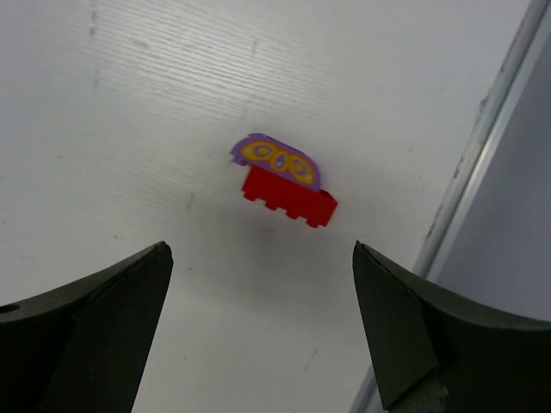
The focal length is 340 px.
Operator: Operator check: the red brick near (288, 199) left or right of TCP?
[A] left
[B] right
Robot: [B] right
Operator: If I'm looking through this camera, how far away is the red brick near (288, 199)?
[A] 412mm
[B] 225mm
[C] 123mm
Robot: [B] 225mm
